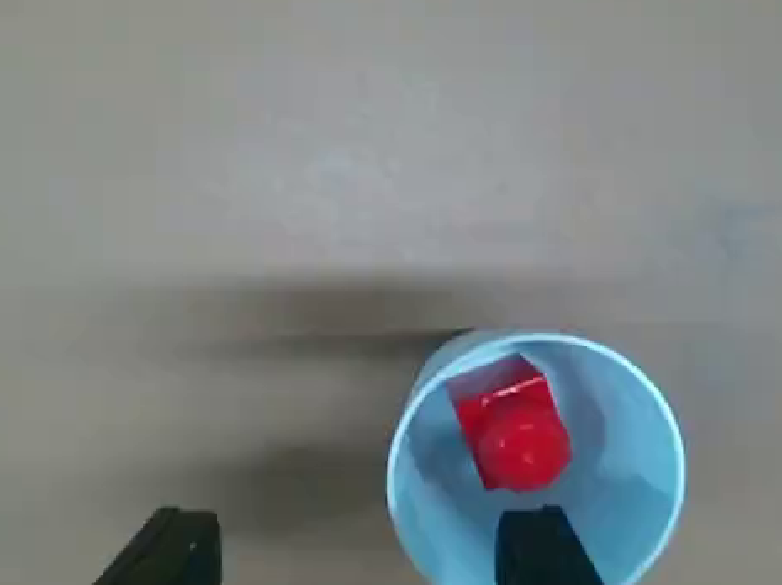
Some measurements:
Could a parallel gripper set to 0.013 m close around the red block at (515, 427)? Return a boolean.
false

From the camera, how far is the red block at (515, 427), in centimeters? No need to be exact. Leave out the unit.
20

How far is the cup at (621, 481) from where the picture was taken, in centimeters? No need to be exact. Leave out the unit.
19

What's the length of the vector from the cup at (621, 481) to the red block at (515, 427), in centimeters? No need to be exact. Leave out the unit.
3

